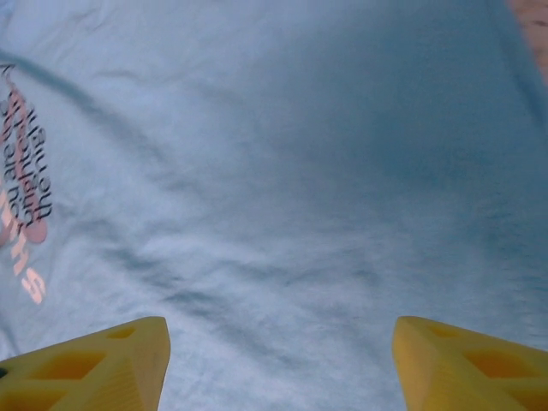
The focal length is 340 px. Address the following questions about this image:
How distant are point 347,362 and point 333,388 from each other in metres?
0.01

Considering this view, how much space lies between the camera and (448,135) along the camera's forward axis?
0.12m

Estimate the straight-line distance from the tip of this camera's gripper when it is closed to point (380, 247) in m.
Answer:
0.06

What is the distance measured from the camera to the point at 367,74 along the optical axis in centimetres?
13.8

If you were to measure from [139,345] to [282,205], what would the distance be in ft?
0.32

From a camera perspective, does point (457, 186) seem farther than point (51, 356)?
Yes

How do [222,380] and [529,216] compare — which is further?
[222,380]

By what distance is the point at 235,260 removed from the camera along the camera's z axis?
0.573 feet

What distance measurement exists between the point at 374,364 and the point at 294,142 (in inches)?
4.04

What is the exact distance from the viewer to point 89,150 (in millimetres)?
237

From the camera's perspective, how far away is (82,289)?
24.8cm

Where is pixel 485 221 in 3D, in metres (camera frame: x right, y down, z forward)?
(0.075, 0.004, 0.118)

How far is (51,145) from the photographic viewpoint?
263 millimetres

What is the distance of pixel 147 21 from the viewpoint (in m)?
0.20

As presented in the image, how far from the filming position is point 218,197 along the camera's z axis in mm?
179

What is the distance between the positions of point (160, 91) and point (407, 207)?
0.507 ft

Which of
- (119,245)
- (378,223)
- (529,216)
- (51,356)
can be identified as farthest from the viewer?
(119,245)

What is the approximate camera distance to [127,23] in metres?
0.21

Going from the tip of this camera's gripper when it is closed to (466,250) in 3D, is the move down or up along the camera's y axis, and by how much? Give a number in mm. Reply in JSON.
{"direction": "up", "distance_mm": 19}

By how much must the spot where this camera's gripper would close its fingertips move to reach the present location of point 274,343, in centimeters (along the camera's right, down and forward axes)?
(-0.2, 3.2, 7.1)

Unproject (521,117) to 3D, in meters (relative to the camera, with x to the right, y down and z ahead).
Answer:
(0.083, -0.031, 0.112)

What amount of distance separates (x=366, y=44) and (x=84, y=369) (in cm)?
14.5

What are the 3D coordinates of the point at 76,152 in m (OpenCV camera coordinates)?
(-0.147, -0.041, 0.246)

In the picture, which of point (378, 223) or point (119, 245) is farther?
point (119, 245)

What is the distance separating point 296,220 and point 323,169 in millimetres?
27

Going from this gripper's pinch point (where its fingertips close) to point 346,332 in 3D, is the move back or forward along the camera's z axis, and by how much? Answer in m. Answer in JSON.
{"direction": "forward", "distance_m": 0.053}

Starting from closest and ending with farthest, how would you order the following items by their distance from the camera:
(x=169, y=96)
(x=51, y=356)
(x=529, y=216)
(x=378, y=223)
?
1. (x=51, y=356)
2. (x=529, y=216)
3. (x=378, y=223)
4. (x=169, y=96)
